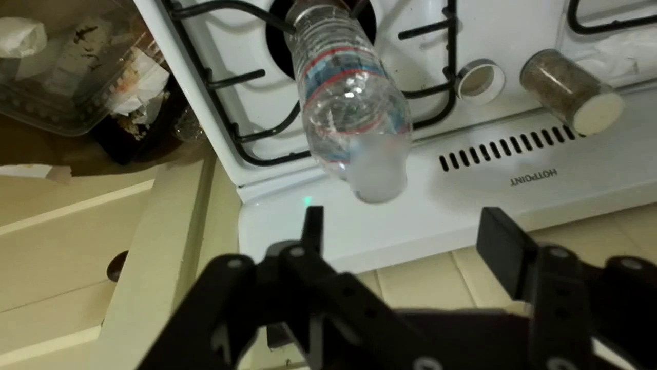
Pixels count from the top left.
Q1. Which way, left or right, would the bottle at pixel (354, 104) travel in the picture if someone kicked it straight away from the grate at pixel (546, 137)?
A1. left

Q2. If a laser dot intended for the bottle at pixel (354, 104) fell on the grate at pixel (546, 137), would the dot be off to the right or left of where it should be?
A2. right

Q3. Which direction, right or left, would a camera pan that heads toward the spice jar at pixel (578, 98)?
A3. right

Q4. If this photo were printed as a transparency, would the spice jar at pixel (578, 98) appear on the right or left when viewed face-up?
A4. right

